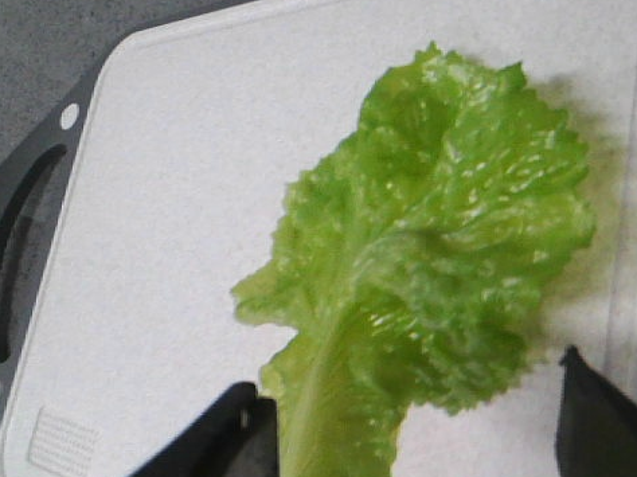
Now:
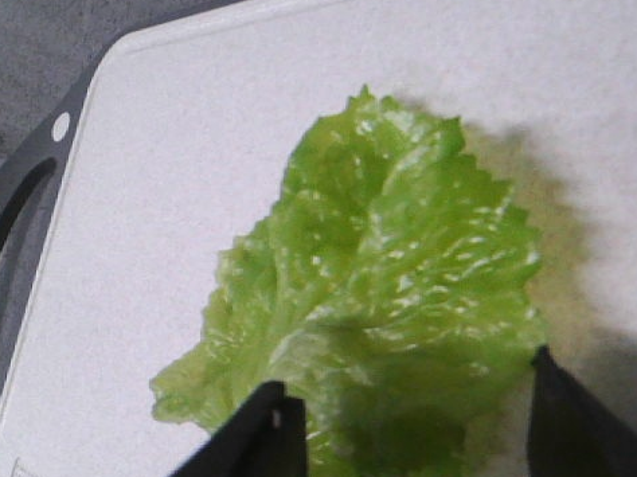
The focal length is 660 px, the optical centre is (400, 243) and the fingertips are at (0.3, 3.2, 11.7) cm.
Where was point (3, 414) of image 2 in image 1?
[23, 372]
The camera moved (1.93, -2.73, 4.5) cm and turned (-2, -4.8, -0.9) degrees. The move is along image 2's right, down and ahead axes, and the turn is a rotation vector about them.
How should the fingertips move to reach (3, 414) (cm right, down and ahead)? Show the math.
Same point in image 1: (23, 372)
Lens distortion: small
Without the rotation = (23, 372) rotated by (2, 4.8, 0.9) degrees = (93, 338)
Disparity in x = 93 − 3 = 90 px
Pixels from centre = 93 − 400 = -307 px
Depth = (focal length × move right − pixels from centre × move ahead) / disparity = (660 × 1.93 − (-307) × 4.5) / 90 = (1273.8 − (-1381.5)) / 90 = 2655.3 / 90 = 29.5 cm
Right of the camera ≈ -17.6 cm
Down from the camera ≈ 7.5 cm
From the fingertips = (right, down, depth) − fingertips = (-17.6, 7.5, 29.5) − (0.3, 3.2, 11.7) = (-17.9, 4.3, 17.8) cm
Between the fingers? no
